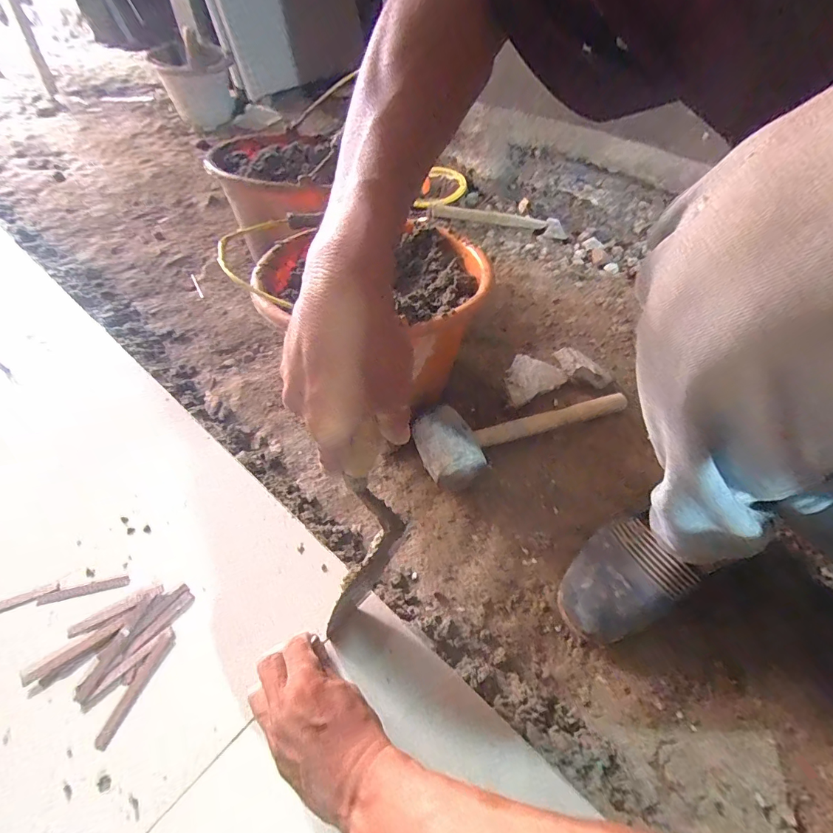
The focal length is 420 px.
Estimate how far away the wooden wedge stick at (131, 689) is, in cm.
36.3
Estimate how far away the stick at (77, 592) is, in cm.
41.4
